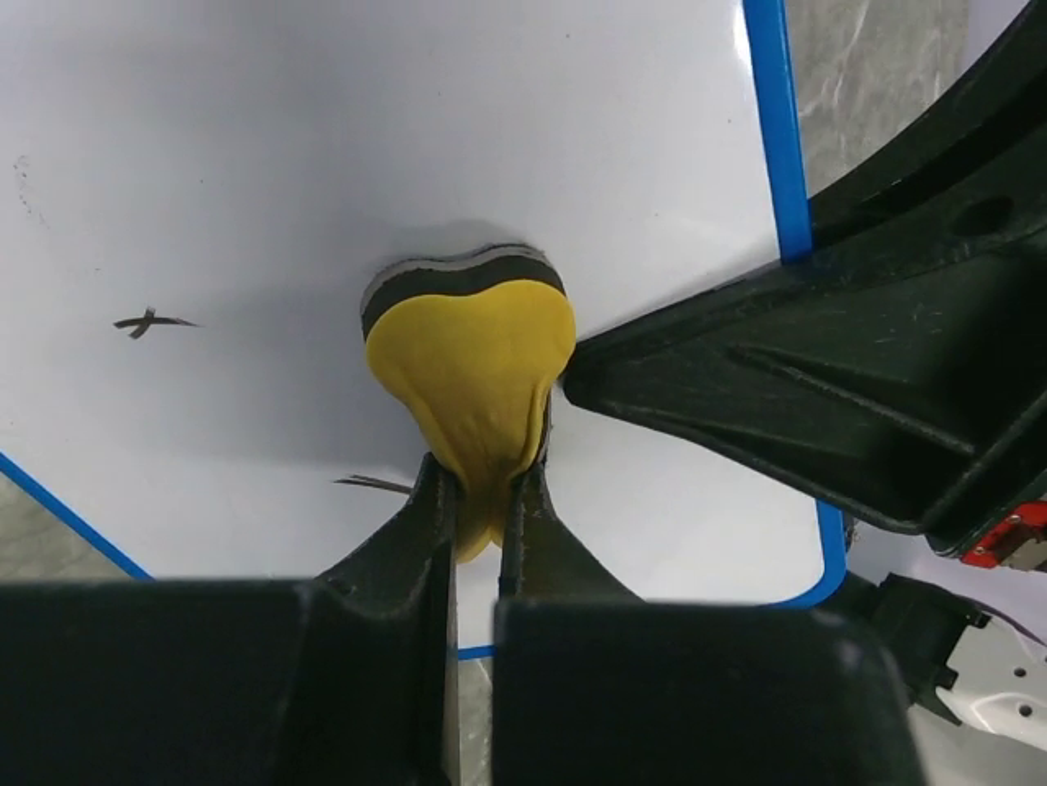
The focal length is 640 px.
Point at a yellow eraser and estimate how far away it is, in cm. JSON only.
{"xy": [471, 352], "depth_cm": 11.4}
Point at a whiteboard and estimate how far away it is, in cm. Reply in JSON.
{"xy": [328, 164], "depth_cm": 11.3}
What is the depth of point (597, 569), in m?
0.082
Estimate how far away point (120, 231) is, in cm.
12.2
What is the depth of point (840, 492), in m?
0.130
